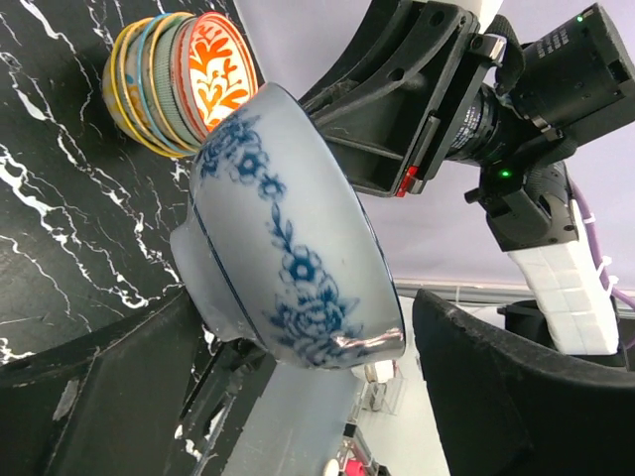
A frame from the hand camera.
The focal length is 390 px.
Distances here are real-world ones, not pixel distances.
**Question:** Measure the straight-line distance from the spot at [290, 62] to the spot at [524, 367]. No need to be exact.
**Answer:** The estimated distance from the spot at [524, 367] to the spot at [290, 62] is 0.65 metres.

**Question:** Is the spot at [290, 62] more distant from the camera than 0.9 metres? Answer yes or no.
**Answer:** No

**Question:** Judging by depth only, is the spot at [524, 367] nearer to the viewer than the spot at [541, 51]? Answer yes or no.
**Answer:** Yes

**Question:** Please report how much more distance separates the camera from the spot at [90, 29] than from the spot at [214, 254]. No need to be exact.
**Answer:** The extra depth of the spot at [90, 29] over the spot at [214, 254] is 0.25 metres.

